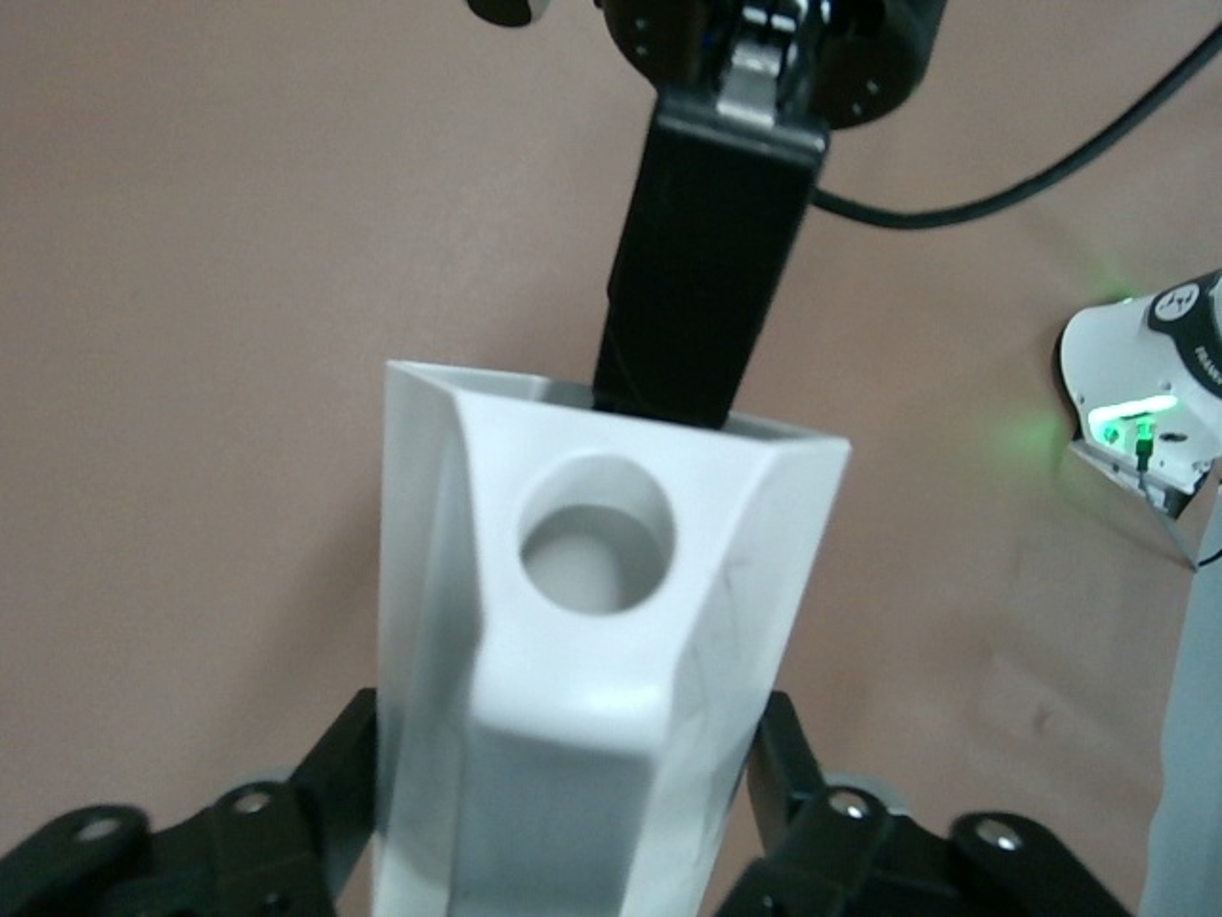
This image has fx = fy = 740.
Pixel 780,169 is 0.428 m above the table.
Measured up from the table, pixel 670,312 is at 0.402 m.
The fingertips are 0.368 m off the table.
